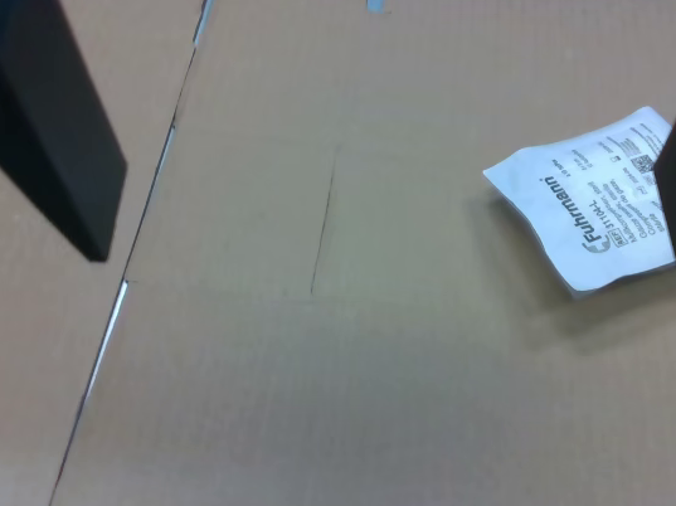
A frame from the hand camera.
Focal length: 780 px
Give me the depth of the spot at pixel <553, 467>. (Unit: inches) Roughly is fine.
about 10 in

distance camera the spot at pixel <514, 39>
(Unit: inches) Roughly is fine.
about 15 in

distance camera the spot at pixel <146, 455>
(Unit: inches) Roughly is fine.
about 10 in

Is the spot at pixel <670, 312> more distant from the camera than 20 in? (yes/no)
no

Using depth, how far is the spot at pixel <514, 39> from the spot at pixel <670, 312> (inches)? Roughly is fine.
about 6 in

In this picture, how far from the camera is the spot at pixel <428, 499> (inches)? Roughly is fine.
about 10 in

At what distance from the camera does the spot at pixel <446, 478> appear (inches)? Roughly is fine.
about 10 in

